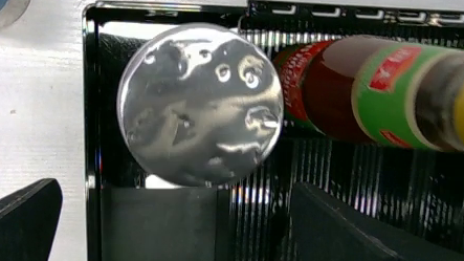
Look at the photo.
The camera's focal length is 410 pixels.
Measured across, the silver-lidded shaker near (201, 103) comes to 6 cm.
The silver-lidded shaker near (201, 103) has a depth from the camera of 14 cm.
